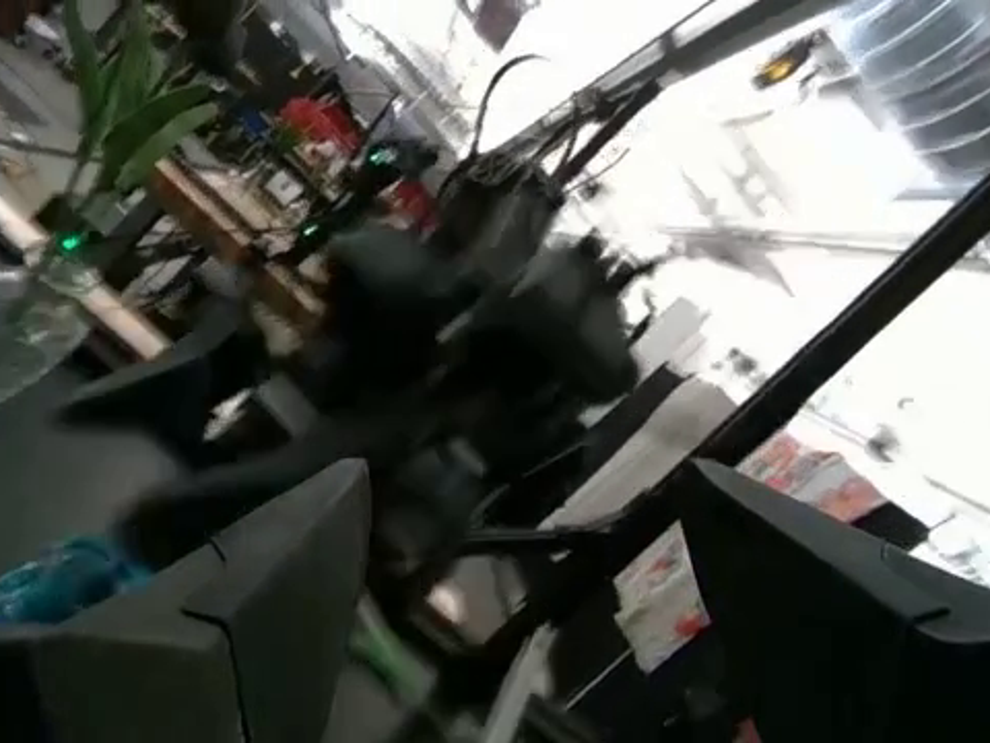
> Horizontal alignment with the leaf seen at (x=194, y=116) requires moving which way, left or right?
Left
> Measured only along the gripper's pointing direction, how far away from the fingertips is the leaf seen at (x=194, y=116)? (in centimeters)
33.9 centimeters
